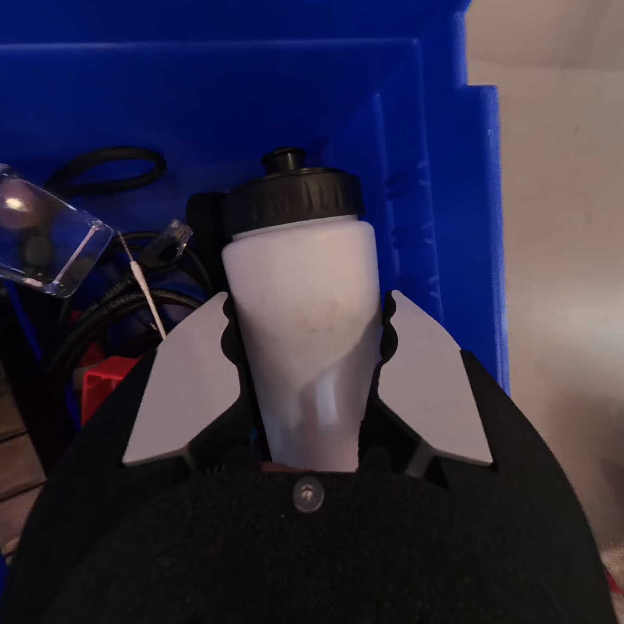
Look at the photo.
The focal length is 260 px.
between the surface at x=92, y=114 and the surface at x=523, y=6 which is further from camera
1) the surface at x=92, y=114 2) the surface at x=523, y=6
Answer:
2
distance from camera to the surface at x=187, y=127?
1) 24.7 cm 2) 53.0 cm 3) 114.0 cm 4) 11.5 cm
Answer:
4
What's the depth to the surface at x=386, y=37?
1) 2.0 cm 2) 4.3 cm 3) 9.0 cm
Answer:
3
